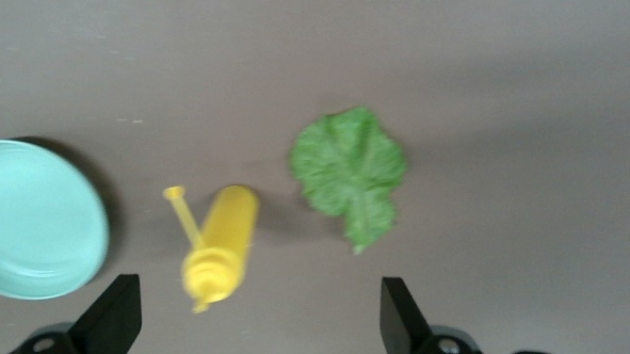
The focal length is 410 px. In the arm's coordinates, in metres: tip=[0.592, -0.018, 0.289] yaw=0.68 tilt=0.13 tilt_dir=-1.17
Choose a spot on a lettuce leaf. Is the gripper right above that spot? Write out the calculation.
Lettuce leaf: pixel (349, 166)
Going straight down, the gripper lands at: (288, 126)
Error right in the image ≈ 0.066 m
Error up in the image ≈ -0.041 m
Image right, in the arm's axes = (cos(yaw), sin(yaw)) = (cos(0.68), sin(0.68)) = (0.778, 0.629)
Image up, in the arm's axes = (-sin(yaw), cos(yaw)) = (-0.629, 0.778)
Move = error right × image right + error up × image up = 0.066 × (0.778, 0.629) + (-0.041) × (-0.629, 0.778) = (0.077, 0.010) m
Target = tip + move = (0.592, -0.018) + (0.077, 0.010) = (0.669, -0.008) m
Length of the move = √(0.077² + 0.010²) = 0.078 m
Lined up (within 0.02 m)? 0.078 ≥ 0.02, so no
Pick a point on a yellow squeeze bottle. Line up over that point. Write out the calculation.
Yellow squeeze bottle: pixel (214, 267)
Going straight down, the gripper lands at: (288, 126)
Error right in the image ≈ -0.054 m
Error up in the image ≈ -0.080 m
Image right, in the arm's axes = (cos(yaw), sin(yaw)) = (cos(0.68), sin(0.68)) = (0.778, 0.629)
Image up, in the arm's axes = (-sin(yaw), cos(yaw)) = (-0.629, 0.778)
Move = error right × image right + error up × image up = -0.054 × (0.778, 0.629) + (-0.080) × (-0.629, 0.778) = (0.008, -0.096) m
Target = tip + move = (0.592, -0.018) + (0.008, -0.096) = (0.600, -0.114) m
Length of the move = √(0.008² + (-0.096)²) = 0.096 m
Lined up before moving (within 0.02 m)? 0.096 ≥ 0.02, so no
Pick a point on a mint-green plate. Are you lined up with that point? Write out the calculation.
Mint-green plate: pixel (27, 219)
Going straight down, the gripper lands at: (288, 126)
Error right in the image ≈ -0.309 m
Error up in the image ≈ -0.110 m
Image right, in the arm's axes = (cos(yaw), sin(yaw)) = (cos(0.68), sin(0.68)) = (0.778, 0.629)
Image up, in the arm's axes = (-sin(yaw), cos(yaw)) = (-0.629, 0.778)
Move = error right × image right + error up × image up = -0.309 × (0.778, 0.629) + (-0.110) × (-0.629, 0.778) = (-0.171, -0.280) m
Target = tip + move = (0.592, -0.018) + (-0.171, -0.280) = (0.421, -0.298) m
Length of the move = √((-0.171)² + (-0.280)²) = 0.328 m
Lined up (within 0.02 m)? 0.328 ≥ 0.02, so no
